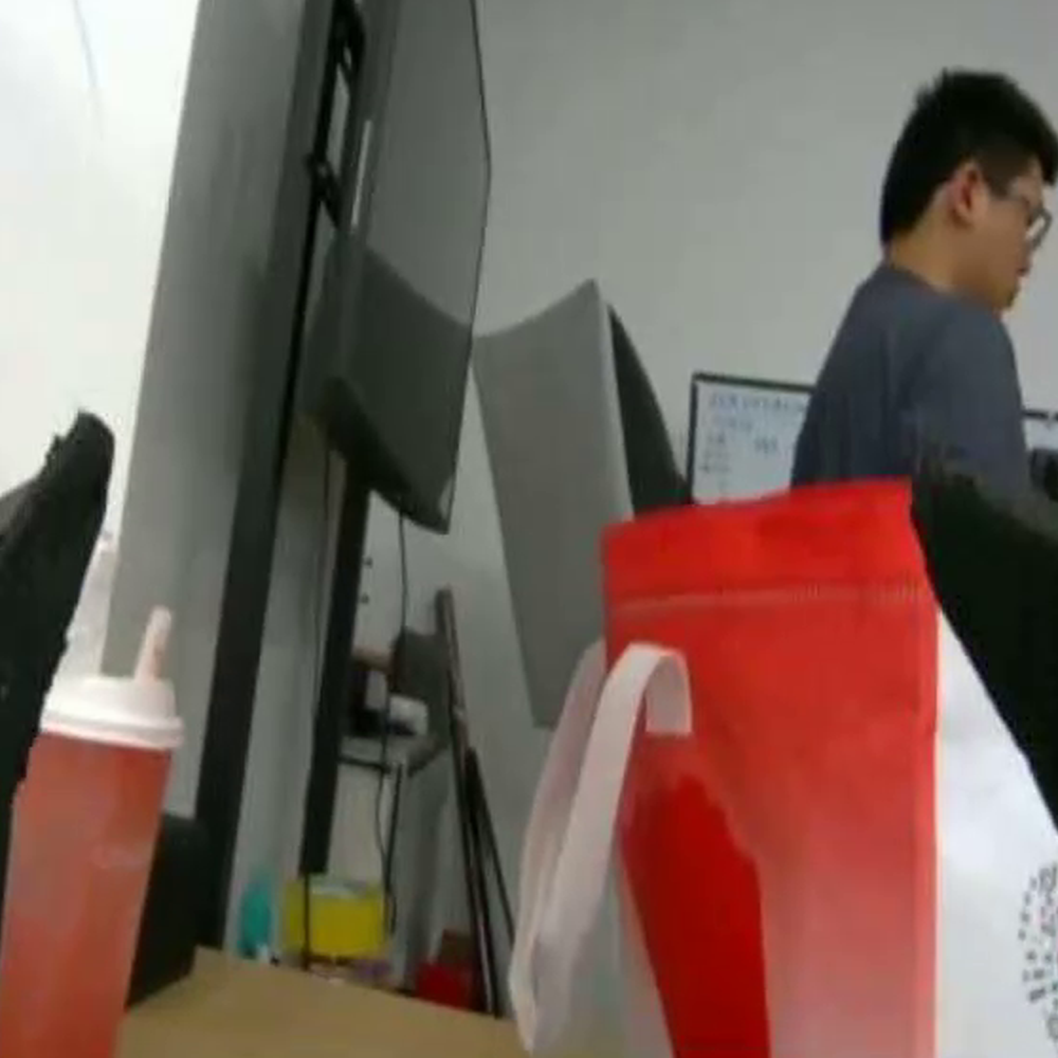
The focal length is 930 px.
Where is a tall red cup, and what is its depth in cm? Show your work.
Location: (91, 795)
Edges: (8, 869), (144, 896)
Span in the image = √((144 − 8)² + (896 − 869)²) = 139 px
True span ≈ 6.8 cm
Depth = focal length × true span ÷ span in the image = 930 × 6.8 ÷ 139 = 45.5 cm
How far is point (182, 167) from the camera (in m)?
0.93
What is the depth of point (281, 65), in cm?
116.5
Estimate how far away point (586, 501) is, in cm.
173.9
